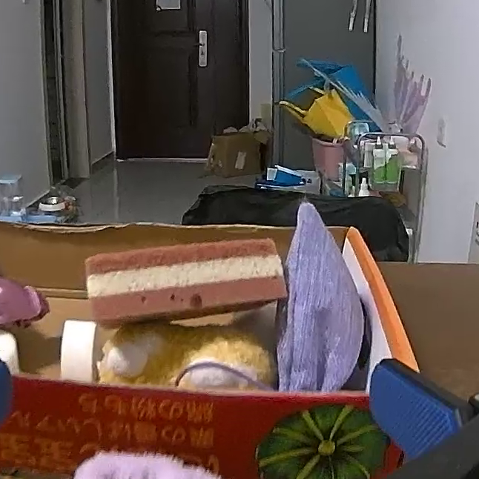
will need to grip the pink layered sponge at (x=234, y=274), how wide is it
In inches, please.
Looks like 1.4 inches.
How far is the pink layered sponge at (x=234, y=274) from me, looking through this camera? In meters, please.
0.276 meters, roughly.
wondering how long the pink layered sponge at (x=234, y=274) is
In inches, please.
3.9 inches end to end.
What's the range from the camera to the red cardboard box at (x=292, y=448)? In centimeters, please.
22.4 centimeters or so.
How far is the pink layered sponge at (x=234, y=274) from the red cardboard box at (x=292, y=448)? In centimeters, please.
The distance is about 9.2 centimeters.
